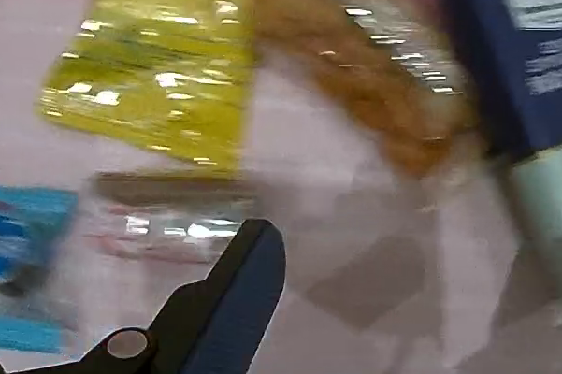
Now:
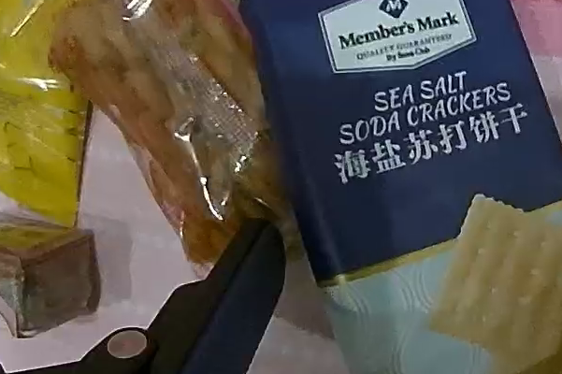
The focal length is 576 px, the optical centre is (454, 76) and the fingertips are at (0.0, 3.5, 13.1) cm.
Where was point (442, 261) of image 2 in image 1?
out of view
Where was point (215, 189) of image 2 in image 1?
[430, 114]
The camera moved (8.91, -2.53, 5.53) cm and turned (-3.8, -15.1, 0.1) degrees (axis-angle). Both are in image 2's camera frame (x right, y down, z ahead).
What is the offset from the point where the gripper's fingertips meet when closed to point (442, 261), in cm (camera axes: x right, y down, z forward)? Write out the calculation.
Match in image 1: out of view, so can't triangulate
Depth ≈ 9.9 cm
Right of the camera = (x − centre x) × depth / focal length = (442 − 454) × 9.9 / 576 = -0.2 cm
Down from the camera = (y − centre y) × depth / focal length = (261 − 76) × 9.9 / 576 = 3.2 cm
From the fingertips = (right, down, depth) − fingertips = (-0.2, 3.2, 9.9) − (0.0, 3.5, 13.1) = (-0.2, -0.3, -3.2) cm
Between the fingers? maybe
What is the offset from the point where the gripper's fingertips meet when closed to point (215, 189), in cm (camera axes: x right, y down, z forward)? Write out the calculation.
Match in image 1: (430, 114)
Lens distortion: large, but it has little effect on this depth
With the camera's turn undone = (430, 114) rotated by (3.8, 15.1, -0.1) degrees = (584, 76)
Shift in x = 584 − 215 = 369 px
Pixels from centre = 584 − 454 = 130 px
Depth = (focal length × move right − pixels from centre × move ahead) / shift = (576 × 8.91 − 130 × 5.53) / 369 = (5132.16 − 718.9) / 369 = 4413.26 / 369 = 12.0 cm
Right of the camera ≈ -5.4 cm
Down from the camera ≈ 2.5 cm
From the fingertips = (right, down, depth) − fingertips = (-5.4, 2.5, 12.0) − (0.0, 3.5, 13.1) = (-5.4, -1.0, -1.1) cm
Between the fingers? no
